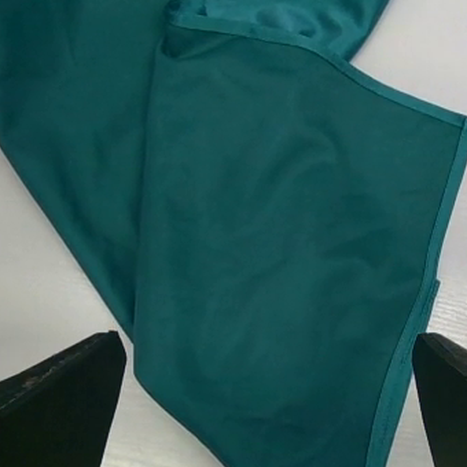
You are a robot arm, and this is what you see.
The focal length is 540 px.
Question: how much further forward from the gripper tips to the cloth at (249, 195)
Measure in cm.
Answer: 17.9 centimeters

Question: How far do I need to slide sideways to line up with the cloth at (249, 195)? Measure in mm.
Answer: Left: 18 millimeters

